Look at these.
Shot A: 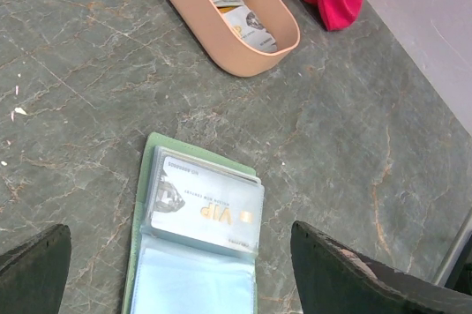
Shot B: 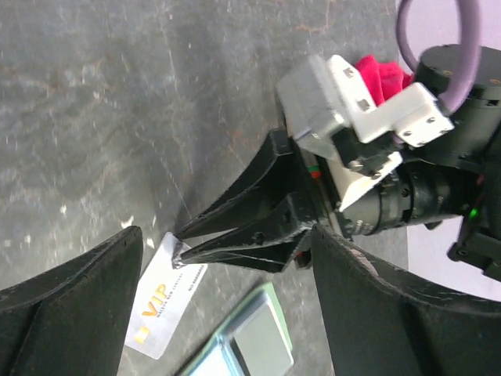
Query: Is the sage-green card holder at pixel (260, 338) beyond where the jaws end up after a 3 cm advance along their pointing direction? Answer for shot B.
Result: no
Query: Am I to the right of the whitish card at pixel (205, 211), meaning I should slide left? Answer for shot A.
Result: no
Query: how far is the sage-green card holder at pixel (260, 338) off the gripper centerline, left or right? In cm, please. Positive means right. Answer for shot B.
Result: 3.2
